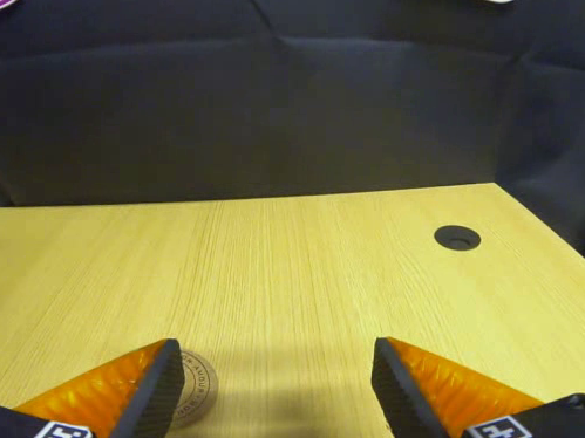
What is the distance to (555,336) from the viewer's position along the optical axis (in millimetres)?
249

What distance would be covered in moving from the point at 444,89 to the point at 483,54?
0.07 meters

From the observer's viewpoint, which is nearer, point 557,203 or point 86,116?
point 86,116

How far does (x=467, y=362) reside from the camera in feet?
0.81

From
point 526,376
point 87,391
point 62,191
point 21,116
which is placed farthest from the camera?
point 62,191

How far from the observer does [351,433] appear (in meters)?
0.20

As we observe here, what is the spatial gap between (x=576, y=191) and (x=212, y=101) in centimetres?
57.3

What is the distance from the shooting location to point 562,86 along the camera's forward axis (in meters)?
0.40

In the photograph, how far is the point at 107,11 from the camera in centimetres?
30.6

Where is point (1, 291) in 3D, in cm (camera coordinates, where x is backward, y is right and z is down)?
(-32.0, -31.6, 10.0)

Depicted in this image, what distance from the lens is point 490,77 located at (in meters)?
0.40

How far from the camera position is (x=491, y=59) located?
1.266 ft

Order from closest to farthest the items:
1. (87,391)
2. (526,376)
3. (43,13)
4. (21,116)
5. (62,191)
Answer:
(87,391)
(526,376)
(43,13)
(21,116)
(62,191)

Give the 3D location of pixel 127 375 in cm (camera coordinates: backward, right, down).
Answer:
(-11.5, -5.7, 6.5)

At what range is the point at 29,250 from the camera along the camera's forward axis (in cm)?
39.6

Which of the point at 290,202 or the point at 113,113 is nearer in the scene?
the point at 113,113

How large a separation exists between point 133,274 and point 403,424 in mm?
332

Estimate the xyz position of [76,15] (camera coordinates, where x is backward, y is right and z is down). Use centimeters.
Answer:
(-30.1, -23.2, -24.4)

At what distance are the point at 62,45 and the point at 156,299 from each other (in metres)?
0.33

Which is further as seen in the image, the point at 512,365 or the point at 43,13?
the point at 43,13

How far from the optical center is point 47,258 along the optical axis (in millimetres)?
385

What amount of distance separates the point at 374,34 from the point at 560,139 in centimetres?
35.0

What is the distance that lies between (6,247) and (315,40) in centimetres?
48.8
